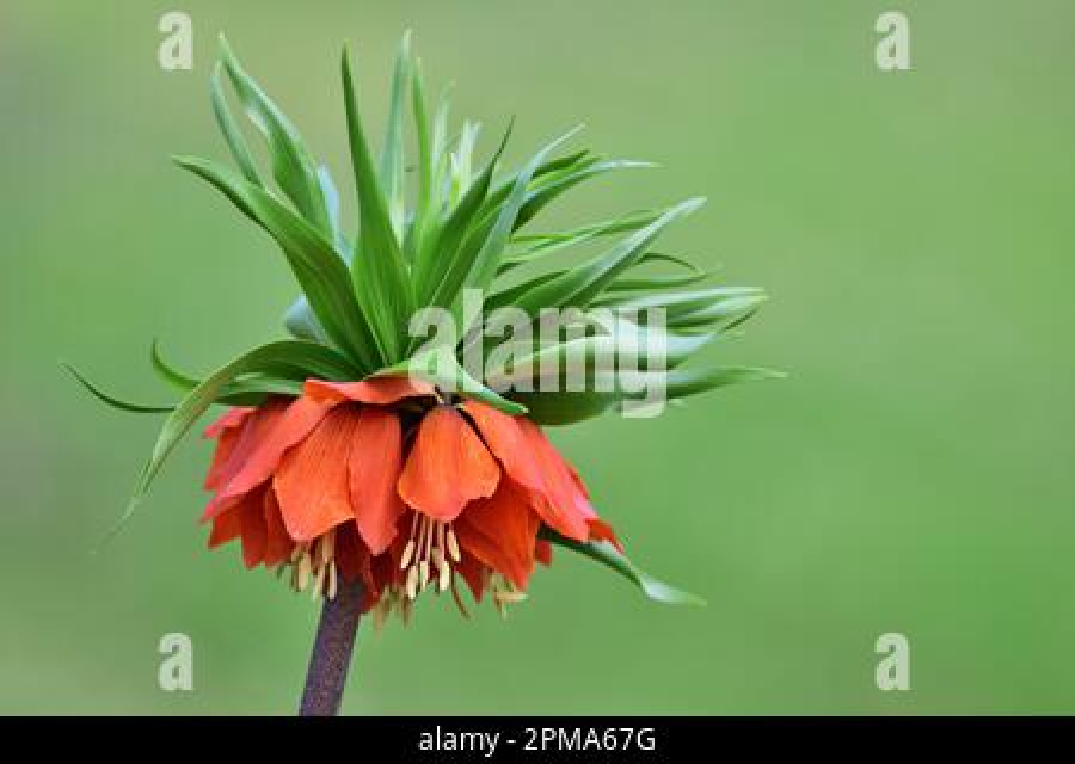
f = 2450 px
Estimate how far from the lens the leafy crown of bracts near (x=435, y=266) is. Roughly 0.844 m.
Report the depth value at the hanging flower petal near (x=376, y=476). Roughly 0.819 m.
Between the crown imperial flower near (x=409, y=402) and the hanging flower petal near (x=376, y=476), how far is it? Roughly 0.047 m.
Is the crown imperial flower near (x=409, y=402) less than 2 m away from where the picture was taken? Yep.
